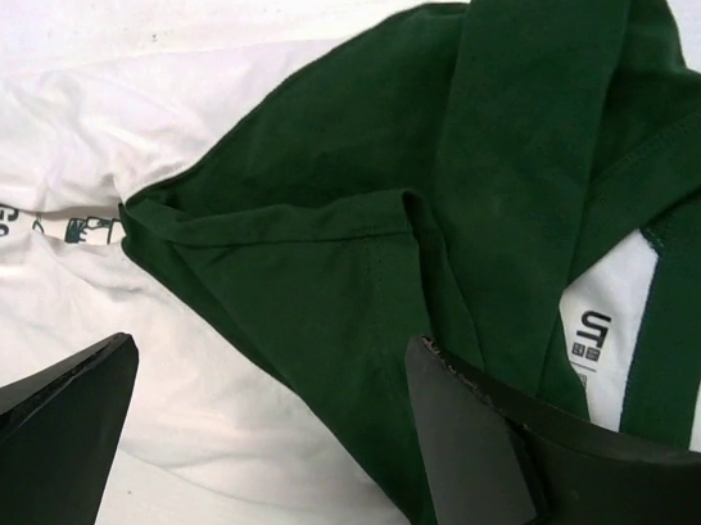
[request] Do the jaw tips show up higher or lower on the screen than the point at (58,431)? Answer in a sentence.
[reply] In the image, the jaw tips appear higher than the point at (58,431).
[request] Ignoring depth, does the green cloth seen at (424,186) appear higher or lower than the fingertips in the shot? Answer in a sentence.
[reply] In the shot, the green cloth seen at (424,186) appears higher than the fingertips.
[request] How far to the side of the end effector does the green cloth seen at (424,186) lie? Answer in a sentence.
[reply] The sideways correction needed to align the end effector with the green cloth seen at (424,186) is 6 centimeters right.
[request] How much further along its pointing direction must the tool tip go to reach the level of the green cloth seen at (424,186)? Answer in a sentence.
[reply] The remaining forward travel before the fingers are even with the green cloth seen at (424,186) is 9 centimeters.
